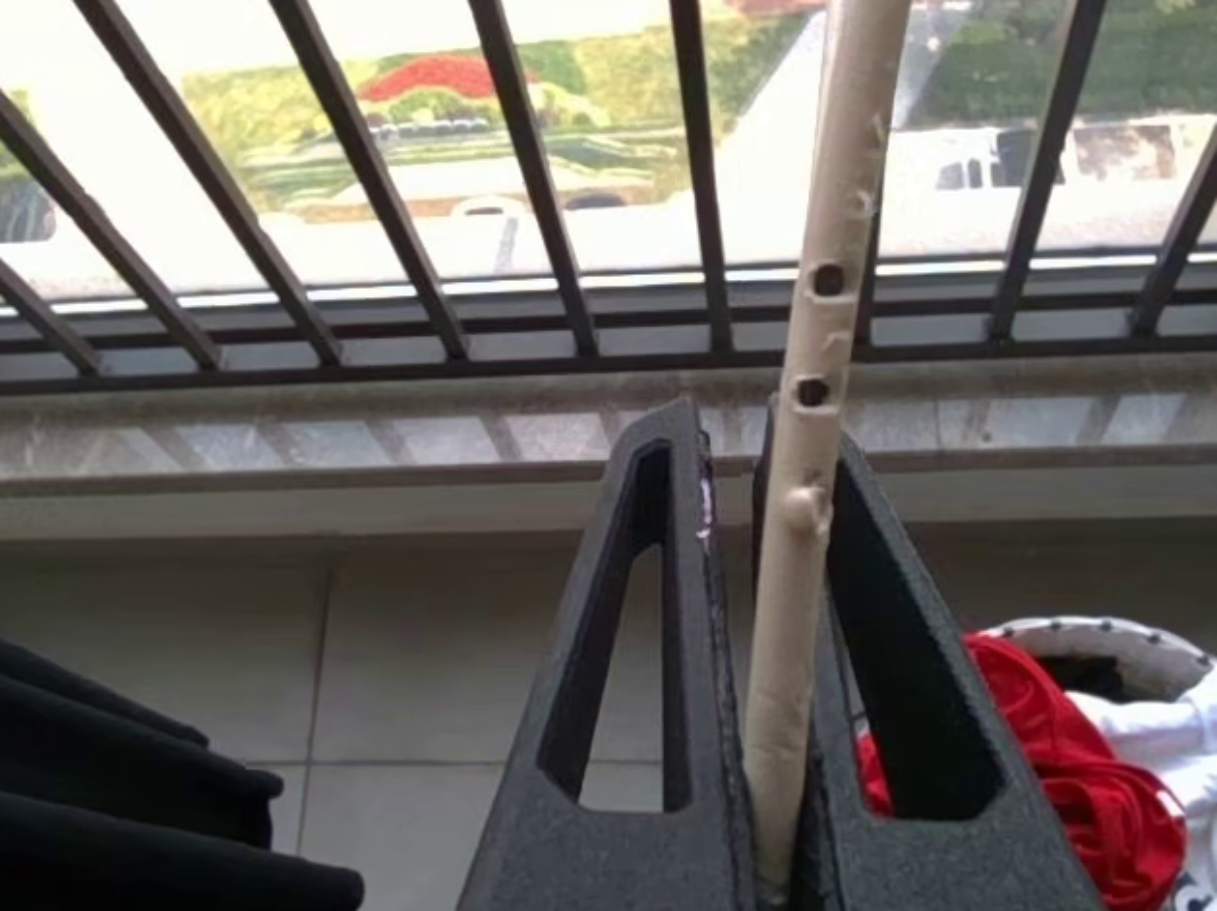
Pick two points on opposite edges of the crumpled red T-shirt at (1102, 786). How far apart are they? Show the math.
Actual span ~ 19.8 cm
Edge pixels: (1033, 658), (1163, 899)
Span in the image = sqrt((1163 - 1033)**2 + (899 - 658)**2) = 274 px
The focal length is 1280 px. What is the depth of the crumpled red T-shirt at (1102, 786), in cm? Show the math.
Distance = focal length * actual span / span in the image = 1280 * 19.8 / 274 = 92.5 cm
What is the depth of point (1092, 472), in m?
1.220
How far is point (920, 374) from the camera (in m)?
1.213
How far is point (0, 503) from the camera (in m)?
1.387
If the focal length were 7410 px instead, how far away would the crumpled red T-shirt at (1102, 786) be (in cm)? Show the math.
Distance = focal length * actual span / span in the image = 7410 * 19.8 / 274 = 535.5 cm
